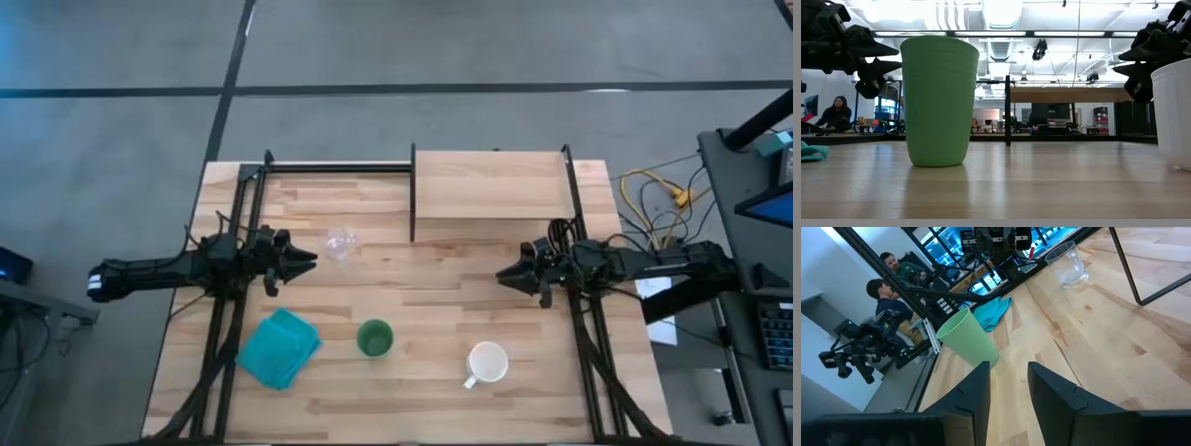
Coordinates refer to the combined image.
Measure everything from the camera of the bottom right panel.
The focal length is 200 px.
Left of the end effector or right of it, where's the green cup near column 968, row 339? My answer: left.
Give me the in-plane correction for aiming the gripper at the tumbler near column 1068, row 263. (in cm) 15.3 centimetres right and 5.2 centimetres up, then it's aligned.
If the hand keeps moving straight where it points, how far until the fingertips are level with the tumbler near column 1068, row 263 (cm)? About 38.2 centimetres, forward only.
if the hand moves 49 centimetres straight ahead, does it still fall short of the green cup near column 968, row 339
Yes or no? no
